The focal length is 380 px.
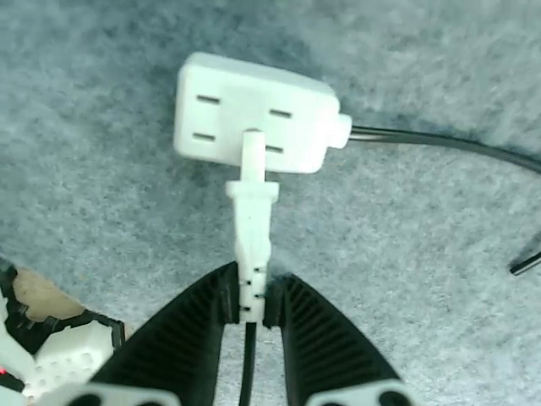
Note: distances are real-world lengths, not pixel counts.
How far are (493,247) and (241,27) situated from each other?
0.139 metres

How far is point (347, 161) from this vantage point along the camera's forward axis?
145 millimetres

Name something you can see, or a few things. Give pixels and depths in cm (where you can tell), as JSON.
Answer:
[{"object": "plug", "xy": [252, 222]}, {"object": "socket", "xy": [254, 114], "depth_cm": 11.5}]

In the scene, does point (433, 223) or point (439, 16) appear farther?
point (433, 223)

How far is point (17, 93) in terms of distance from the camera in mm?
126

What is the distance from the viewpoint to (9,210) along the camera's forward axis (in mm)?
151

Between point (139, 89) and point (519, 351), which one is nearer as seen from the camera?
point (139, 89)

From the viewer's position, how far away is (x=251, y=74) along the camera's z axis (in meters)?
0.111

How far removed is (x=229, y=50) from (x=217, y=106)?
0.069 feet

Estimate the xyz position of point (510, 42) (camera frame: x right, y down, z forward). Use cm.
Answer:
(7.3, -5.1, 12.1)

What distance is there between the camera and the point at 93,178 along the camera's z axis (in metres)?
0.145

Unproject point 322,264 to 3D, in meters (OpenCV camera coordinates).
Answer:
(0.019, 0.028, 0.173)

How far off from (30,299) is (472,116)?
209 millimetres

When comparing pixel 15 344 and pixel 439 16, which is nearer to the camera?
pixel 439 16

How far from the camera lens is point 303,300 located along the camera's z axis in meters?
0.111

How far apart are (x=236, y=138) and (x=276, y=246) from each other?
0.063 m

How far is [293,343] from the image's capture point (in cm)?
9.6

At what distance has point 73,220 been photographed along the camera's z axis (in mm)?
154
